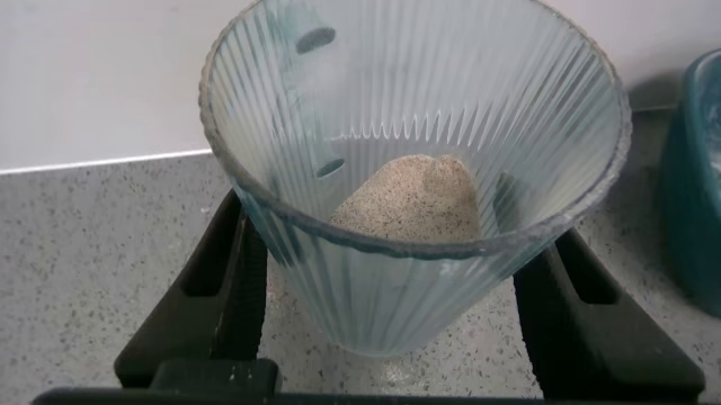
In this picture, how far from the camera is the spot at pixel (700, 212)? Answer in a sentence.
It's about 20.3 cm away.
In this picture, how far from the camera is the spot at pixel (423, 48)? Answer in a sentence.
It's about 12.3 cm away.
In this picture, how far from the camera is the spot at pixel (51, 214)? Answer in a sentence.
It's about 28.7 cm away.
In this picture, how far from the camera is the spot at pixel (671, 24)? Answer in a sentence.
It's about 26.8 cm away.
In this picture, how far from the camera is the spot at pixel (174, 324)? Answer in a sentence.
It's about 7.1 cm away.
